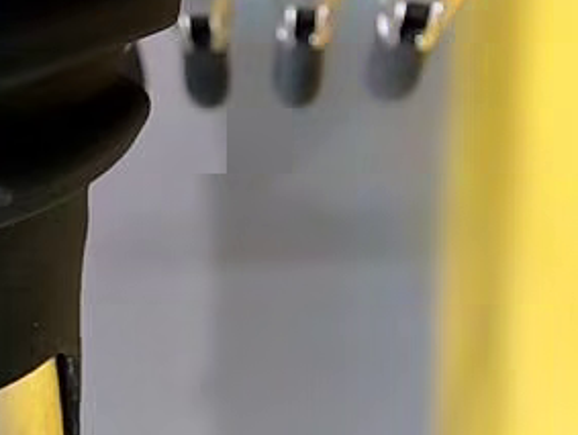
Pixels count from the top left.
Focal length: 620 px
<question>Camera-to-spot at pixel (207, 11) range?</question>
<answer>6.2 in</answer>
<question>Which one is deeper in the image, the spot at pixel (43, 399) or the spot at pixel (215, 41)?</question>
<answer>The spot at pixel (215, 41)</answer>
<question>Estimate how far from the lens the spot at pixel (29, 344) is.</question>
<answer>2.8 in</answer>
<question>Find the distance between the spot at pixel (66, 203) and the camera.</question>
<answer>2.6 in</answer>
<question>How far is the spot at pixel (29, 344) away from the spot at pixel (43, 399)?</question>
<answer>0.4 in</answer>
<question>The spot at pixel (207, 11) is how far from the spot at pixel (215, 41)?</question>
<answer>0.5 in</answer>
